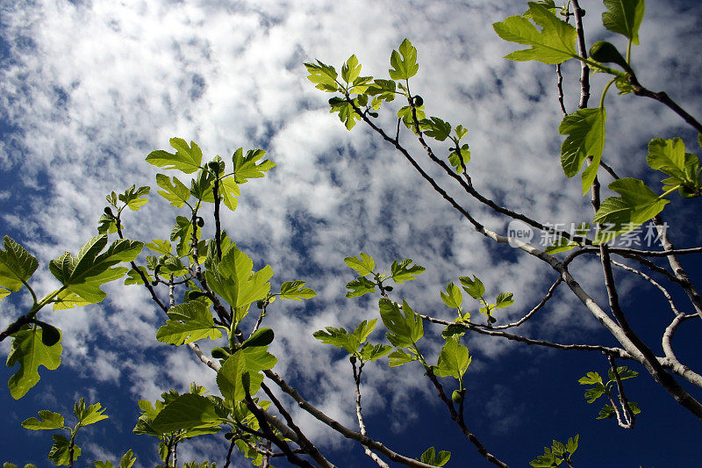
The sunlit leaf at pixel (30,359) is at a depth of 464mm.
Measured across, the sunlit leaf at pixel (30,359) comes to 53mm.
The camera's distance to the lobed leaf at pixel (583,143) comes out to 423mm.
